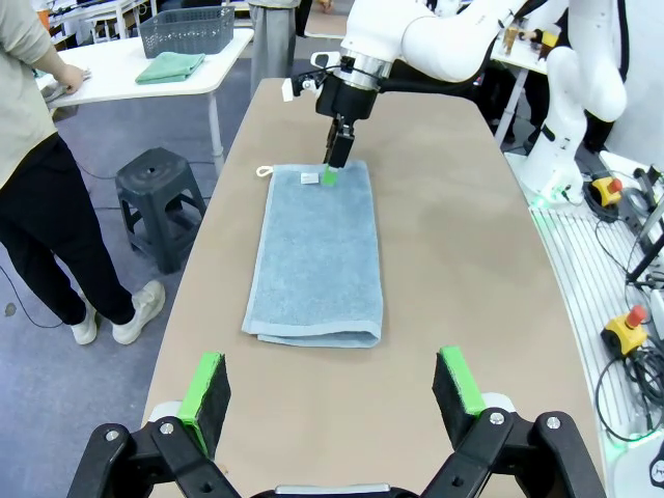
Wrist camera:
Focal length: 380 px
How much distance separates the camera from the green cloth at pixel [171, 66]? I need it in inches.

37 inches.

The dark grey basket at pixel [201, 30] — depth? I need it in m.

1.03 meters.

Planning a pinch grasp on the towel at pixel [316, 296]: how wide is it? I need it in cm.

18 centimeters.

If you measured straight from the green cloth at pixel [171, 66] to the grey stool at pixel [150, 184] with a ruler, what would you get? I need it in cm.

50 centimeters.

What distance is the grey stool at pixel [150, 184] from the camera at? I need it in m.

1.30 meters.

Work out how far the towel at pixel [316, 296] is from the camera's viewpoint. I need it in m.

0.51 meters.

